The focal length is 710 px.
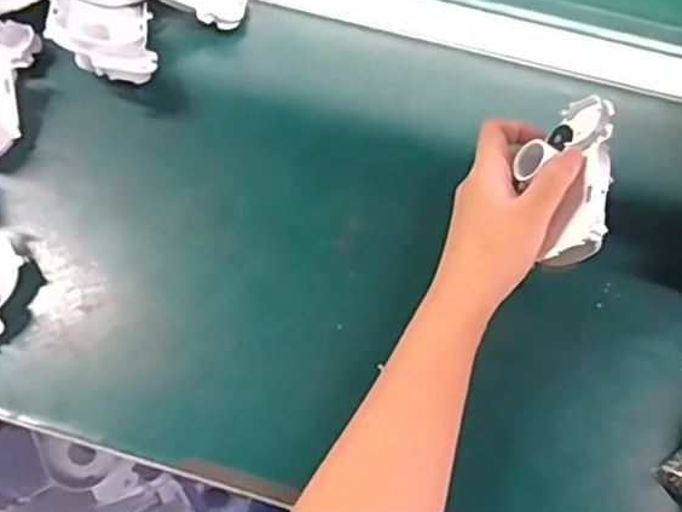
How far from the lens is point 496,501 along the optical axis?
0.398m

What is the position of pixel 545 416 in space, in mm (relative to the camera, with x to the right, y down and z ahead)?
(121, 95, 413)

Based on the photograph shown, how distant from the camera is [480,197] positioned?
0.410 m

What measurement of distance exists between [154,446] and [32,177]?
211mm

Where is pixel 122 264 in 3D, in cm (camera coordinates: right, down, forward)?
(-14.1, 0.5, 48.8)

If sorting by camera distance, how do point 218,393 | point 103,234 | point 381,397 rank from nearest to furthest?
point 381,397 → point 218,393 → point 103,234

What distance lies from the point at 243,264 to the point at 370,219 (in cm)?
9.0

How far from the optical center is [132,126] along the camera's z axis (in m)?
0.530

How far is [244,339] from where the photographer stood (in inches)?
18.37

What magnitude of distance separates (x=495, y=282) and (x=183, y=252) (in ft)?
0.700

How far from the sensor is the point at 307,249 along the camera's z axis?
48.4cm

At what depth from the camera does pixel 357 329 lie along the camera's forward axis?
457 millimetres

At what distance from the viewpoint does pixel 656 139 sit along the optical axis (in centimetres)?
49.3

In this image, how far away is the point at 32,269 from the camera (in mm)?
482

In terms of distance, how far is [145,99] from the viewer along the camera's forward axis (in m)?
0.537

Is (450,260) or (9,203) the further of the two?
(9,203)

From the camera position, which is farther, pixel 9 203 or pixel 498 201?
pixel 9 203

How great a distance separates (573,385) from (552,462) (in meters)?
0.048

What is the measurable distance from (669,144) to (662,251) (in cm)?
8.7

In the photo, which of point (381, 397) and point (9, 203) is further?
point (9, 203)

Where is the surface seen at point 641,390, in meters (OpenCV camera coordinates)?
(0.182, 0.081, 0.415)

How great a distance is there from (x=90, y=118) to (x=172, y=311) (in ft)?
0.533

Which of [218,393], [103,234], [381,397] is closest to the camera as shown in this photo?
[381,397]
